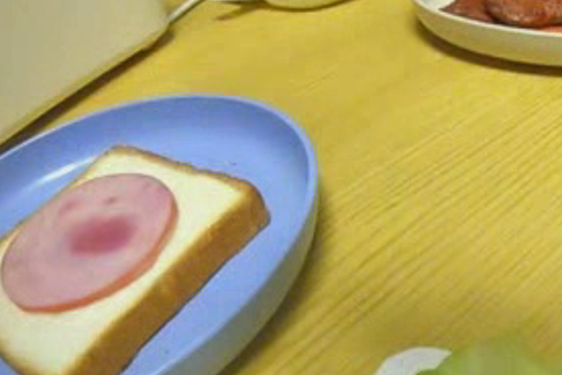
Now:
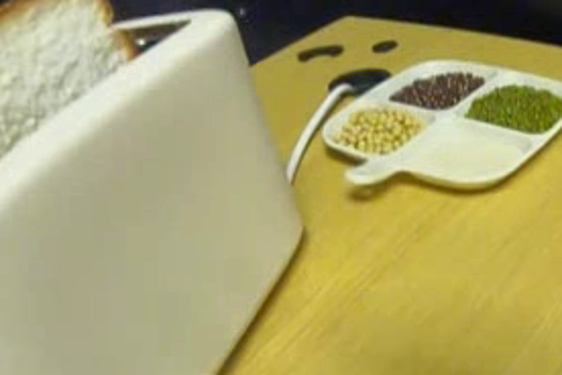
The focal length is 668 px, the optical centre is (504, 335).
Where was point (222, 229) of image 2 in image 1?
[87, 4]
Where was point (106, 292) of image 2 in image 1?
out of view
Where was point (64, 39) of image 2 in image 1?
out of view
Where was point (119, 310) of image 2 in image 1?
out of view
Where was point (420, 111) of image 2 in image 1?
out of view
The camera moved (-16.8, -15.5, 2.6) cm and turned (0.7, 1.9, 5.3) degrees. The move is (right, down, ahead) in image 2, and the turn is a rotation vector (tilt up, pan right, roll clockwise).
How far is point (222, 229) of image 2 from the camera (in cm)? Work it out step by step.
In image 1: (87, 4)
Lens distortion: too large to triangulate
Depth by eye: about 27.8 cm
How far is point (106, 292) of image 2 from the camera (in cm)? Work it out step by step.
In image 1: out of view, so can't triangulate
Depth by eye: about 21.5 cm
